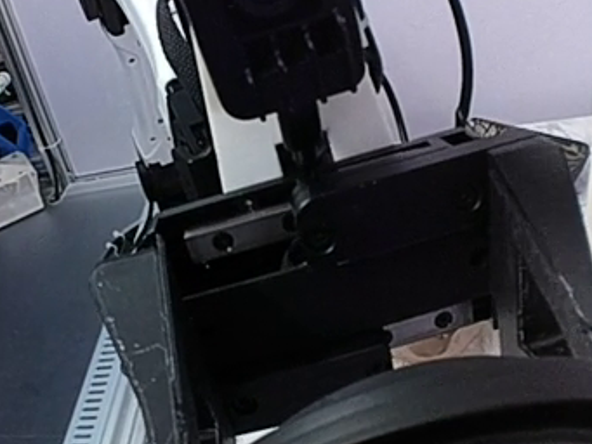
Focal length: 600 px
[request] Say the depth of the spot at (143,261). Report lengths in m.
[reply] 0.140 meters
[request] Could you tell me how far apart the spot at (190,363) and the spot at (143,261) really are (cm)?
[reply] 2.8 centimeters
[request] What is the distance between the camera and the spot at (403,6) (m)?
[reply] 0.811 meters
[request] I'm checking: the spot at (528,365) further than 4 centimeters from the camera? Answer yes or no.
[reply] Yes
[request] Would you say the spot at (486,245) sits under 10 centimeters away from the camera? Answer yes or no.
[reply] No
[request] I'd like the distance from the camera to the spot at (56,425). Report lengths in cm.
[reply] 51.5 centimeters
